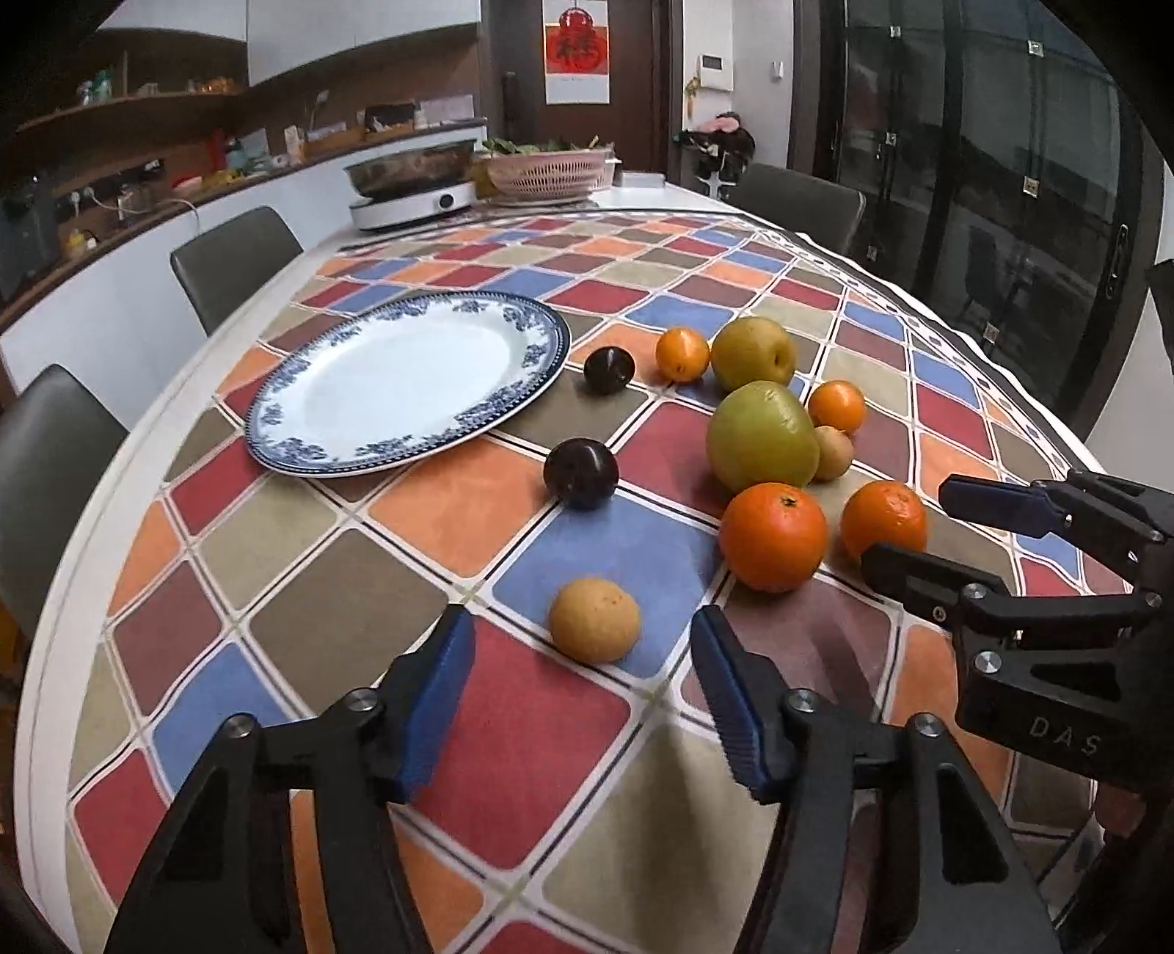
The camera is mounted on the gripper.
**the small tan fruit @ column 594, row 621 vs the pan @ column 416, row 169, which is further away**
It would be the pan.

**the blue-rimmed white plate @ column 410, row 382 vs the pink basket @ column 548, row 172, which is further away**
It would be the pink basket.

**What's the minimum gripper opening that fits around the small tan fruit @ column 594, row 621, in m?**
Best guess: 0.028 meters.

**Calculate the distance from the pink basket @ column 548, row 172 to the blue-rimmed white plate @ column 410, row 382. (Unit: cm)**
About 60.8 centimeters apart.

